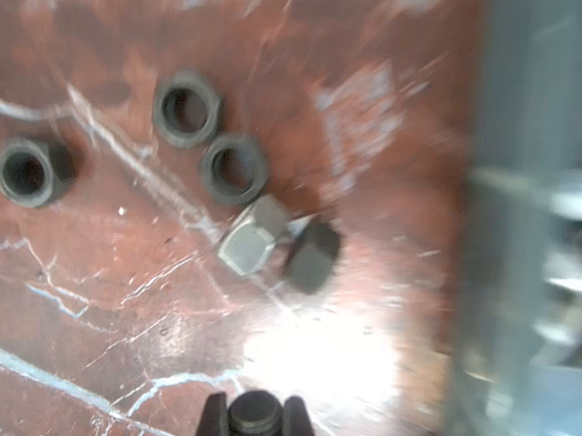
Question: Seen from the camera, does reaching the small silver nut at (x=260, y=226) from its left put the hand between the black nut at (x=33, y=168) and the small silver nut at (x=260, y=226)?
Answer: yes

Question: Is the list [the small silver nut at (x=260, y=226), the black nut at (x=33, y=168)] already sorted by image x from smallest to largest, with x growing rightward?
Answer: no

